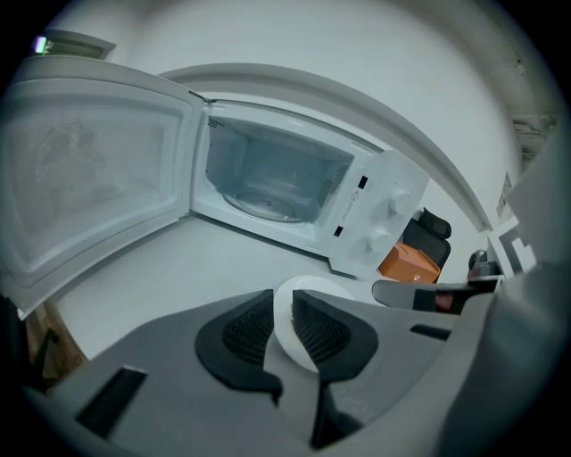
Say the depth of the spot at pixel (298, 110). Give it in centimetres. 17.6 cm
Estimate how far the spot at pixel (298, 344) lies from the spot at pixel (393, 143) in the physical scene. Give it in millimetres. 1150 mm
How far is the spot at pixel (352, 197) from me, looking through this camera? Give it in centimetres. 22.7 cm
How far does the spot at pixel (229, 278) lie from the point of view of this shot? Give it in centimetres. 18.6 cm
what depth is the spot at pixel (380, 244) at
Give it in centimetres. 20.5 cm
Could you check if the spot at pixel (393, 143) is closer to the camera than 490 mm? No
